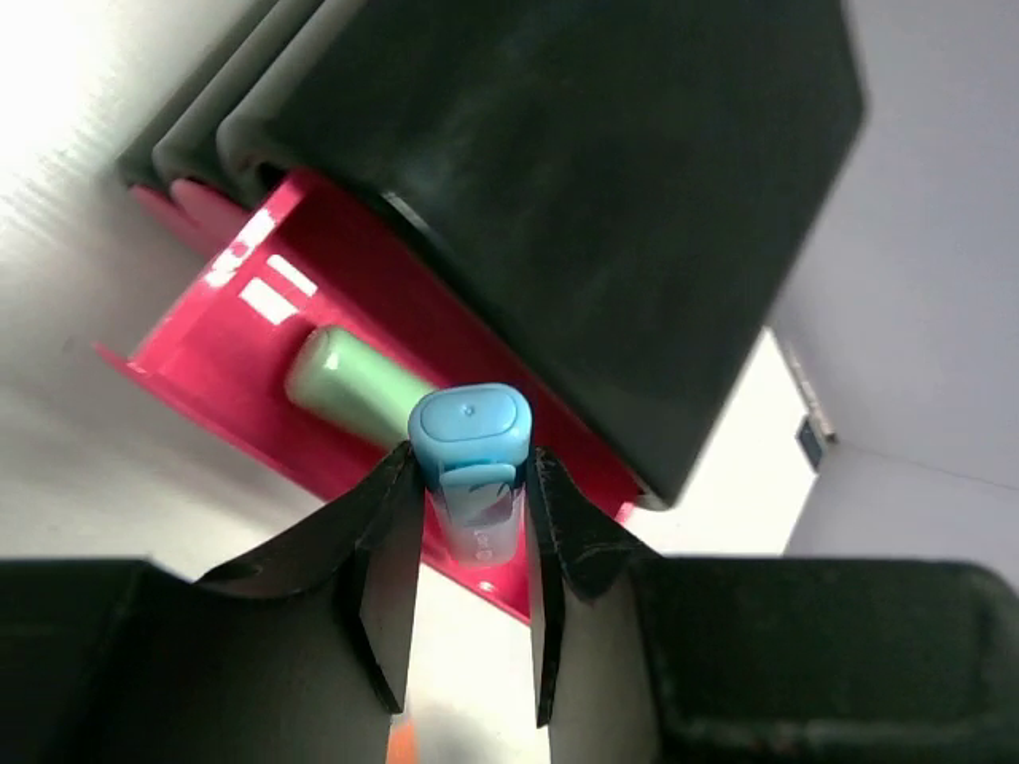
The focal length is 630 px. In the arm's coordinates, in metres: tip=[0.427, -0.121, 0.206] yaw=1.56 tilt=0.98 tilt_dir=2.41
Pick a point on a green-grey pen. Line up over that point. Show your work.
Green-grey pen: pixel (354, 387)
Going straight down, the gripper lands at: (382, 426)
Error right in the picture: about -0.008 m
Error up in the picture: about 0.012 m
Picture right, in the arm's axes = (cos(yaw), sin(yaw)) = (cos(1.56), sin(1.56)) = (0.011, 1.000)
Picture up, in the arm's axes = (-sin(yaw), cos(yaw)) = (-1.000, 0.011)
Move = error right * picture right + error up * picture up = -0.008 * (0.011, 1.000) + 0.012 * (-1.000, 0.011) = (-0.012, -0.008) m
New position = tip + move = (0.427, -0.121) + (-0.012, -0.008) = (0.415, -0.129) m
Distance to move = sqrt((-0.012)^2 + (-0.008)^2) = 0.014 m
Lined up before the move (within 0.02 m)? 0.014 < 0.02, so yes
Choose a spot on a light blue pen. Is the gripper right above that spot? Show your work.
Light blue pen: pixel (467, 454)
Going straight down, the gripper lands at: (382, 426)
Error right in the picture: about -0.019 m (as if seen from straight overhead; perspective puts the point's pixel right of the landing spot)
Error up in the picture: about 0.010 m (as if seen from straight overhead; perspective puts the point's pixel below the landing spot)
Picture right, in the arm's axes = (cos(yaw), sin(yaw)) = (cos(1.56), sin(1.56)) = (0.011, 1.000)
Picture up, in the arm's axes = (-sin(yaw), cos(yaw)) = (-1.000, 0.011)
Move = error right * picture right + error up * picture up = -0.019 * (0.011, 1.000) + 0.010 * (-1.000, 0.011) = (-0.010, -0.019) m
New position = tip + move = (0.427, -0.121) + (-0.010, -0.019) = (0.417, -0.140) m
Distance to move = sqrt((-0.010)^2 + (-0.019)^2) = 0.021 m
Lined up (within 0.02 m)? 0.021 >= 0.02, so no
